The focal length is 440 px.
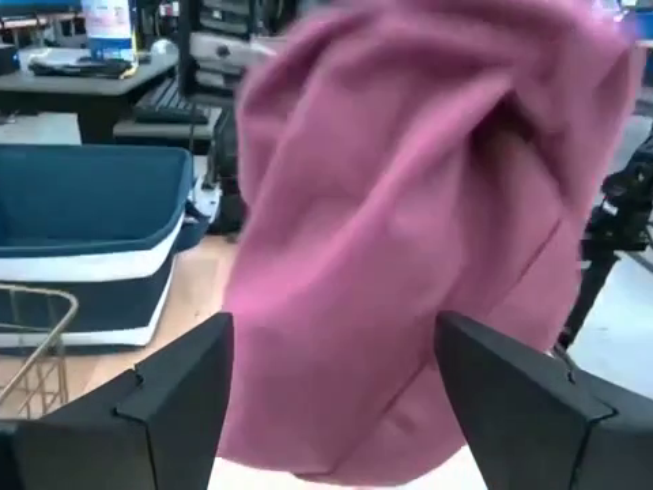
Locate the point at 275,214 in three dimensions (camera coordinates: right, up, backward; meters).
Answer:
(-0.014, 0.008, -0.118)

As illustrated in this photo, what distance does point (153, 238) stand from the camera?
1.177ft

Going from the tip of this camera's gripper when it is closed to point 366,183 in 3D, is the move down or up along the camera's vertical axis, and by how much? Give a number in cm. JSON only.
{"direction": "up", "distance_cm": 3.6}

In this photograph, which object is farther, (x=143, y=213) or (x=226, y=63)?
(x=143, y=213)

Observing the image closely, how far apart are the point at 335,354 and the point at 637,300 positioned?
2.593 m

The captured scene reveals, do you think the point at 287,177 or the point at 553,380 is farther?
the point at 287,177

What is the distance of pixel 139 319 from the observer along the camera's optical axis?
39.9 cm

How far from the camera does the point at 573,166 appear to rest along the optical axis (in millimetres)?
112

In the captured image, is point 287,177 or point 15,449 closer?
point 15,449

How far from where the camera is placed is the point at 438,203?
0.353ft

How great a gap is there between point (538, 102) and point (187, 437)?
10.4 centimetres

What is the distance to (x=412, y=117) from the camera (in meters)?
0.109

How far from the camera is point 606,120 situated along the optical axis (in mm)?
109

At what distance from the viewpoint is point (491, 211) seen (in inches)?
4.53

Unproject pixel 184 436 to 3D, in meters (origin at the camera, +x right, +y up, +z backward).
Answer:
(-0.024, -0.032, -0.071)

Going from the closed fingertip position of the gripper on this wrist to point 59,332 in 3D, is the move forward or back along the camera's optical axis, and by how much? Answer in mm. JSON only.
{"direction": "forward", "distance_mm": 157}

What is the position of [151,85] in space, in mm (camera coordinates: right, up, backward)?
(-423, 386, -1033)

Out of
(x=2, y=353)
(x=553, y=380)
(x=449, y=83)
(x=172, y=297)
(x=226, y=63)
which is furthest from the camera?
(x=172, y=297)

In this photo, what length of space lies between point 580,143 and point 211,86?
17.2 cm

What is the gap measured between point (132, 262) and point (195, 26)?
219 mm

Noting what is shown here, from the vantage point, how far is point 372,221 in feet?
0.341

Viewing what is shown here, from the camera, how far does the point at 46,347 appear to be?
257mm

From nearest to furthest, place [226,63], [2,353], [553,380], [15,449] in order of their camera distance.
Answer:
[15,449] → [553,380] → [226,63] → [2,353]

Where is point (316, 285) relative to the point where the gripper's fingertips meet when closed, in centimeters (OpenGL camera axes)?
(-0.4, 1.0, 0.0)

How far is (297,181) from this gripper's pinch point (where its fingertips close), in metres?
0.038

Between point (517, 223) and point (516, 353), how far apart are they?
0.041 m

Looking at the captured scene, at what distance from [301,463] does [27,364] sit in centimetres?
20.4
